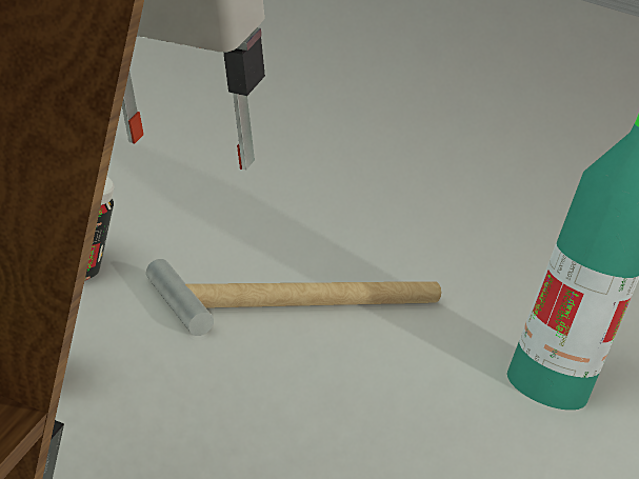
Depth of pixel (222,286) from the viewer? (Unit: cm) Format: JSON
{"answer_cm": 122}
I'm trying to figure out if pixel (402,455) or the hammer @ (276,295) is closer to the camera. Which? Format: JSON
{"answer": "pixel (402,455)"}
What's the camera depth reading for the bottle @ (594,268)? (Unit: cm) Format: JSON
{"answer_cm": 118}
